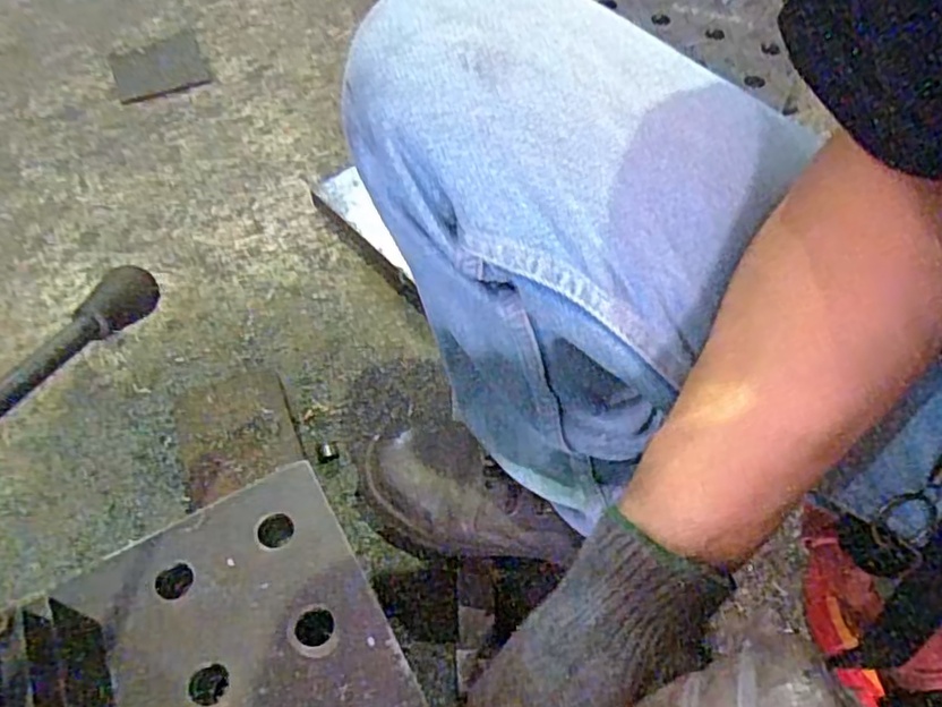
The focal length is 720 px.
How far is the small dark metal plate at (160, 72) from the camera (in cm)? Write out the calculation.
Edges: (114, 84), (205, 56)
True size: about 13.1 cm
Size in pixels = sqrt((205 - 114)^2 + (84 - 56)^2) = 95 px
Distance = focal length * true size / size in pixels = 720 * 13.1 / 95 = 99.3 cm
